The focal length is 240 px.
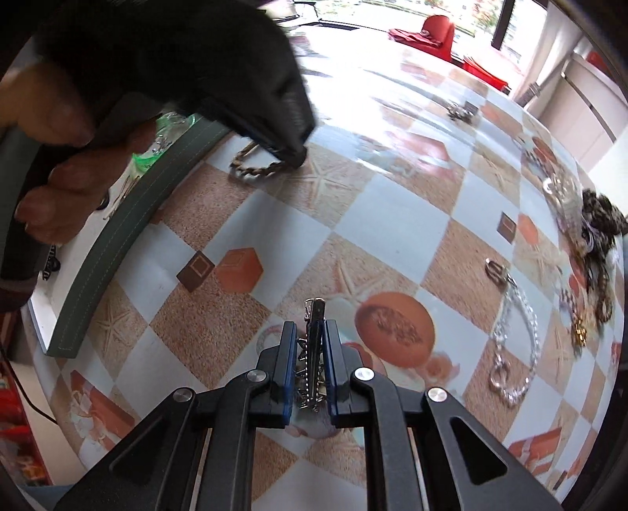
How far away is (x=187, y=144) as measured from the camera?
6.46 inches

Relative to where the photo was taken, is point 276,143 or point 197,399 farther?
point 276,143

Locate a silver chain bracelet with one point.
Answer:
[518, 346]

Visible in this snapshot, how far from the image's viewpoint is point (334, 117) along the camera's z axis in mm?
197

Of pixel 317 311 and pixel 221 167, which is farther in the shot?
pixel 221 167

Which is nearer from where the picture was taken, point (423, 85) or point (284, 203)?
point (284, 203)

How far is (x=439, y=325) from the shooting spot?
133 millimetres

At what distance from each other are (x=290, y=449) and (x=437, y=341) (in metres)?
0.110

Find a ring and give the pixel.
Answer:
[497,273]

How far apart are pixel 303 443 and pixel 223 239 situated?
0.141m

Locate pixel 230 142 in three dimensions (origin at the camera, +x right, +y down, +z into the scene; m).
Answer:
(-0.071, -0.116, 0.192)

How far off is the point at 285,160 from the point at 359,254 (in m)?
0.088

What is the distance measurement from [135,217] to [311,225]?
0.141 metres

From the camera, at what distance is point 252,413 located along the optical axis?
0.064 meters

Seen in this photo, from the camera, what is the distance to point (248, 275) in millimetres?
150

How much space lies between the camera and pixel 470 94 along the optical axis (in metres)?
0.210

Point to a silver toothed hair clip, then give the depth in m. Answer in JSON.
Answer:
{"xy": [314, 346], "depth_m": 0.117}

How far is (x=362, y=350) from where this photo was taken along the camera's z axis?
0.431ft

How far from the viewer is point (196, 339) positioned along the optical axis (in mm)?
138

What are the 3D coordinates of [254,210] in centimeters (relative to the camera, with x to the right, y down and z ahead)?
(-3.7, -4.1, 16.5)
